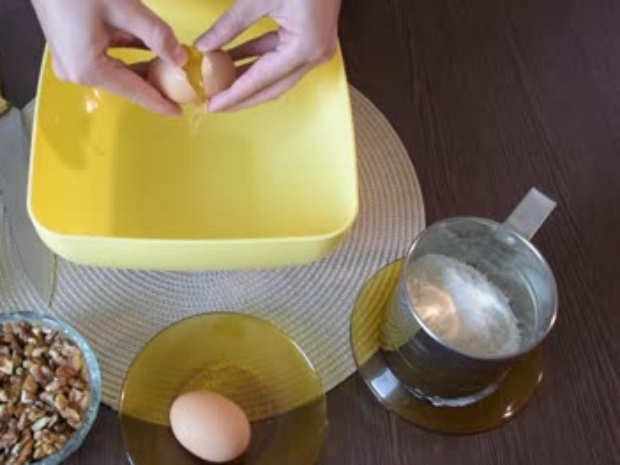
<question>More than 16 centimeters wide: is that true of the round woven placemat @ 228,290? Answer yes or no.</question>
<answer>Yes.</answer>
<question>More than 10 centimeters wide: is that true of the brown egg @ 193,76? Answer yes or no.</question>
<answer>No.</answer>
<question>What's the depth to the brown egg @ 193,76 in centimeters? Number only.</question>
<answer>85.4</answer>
<question>Depth of the round woven placemat @ 228,290 from the viewer in centimeters? Number only.</question>
<answer>88.2</answer>
<question>Compute the real length of the brown egg @ 193,76. (in centimeters) Number only.</question>
<answer>6.6</answer>
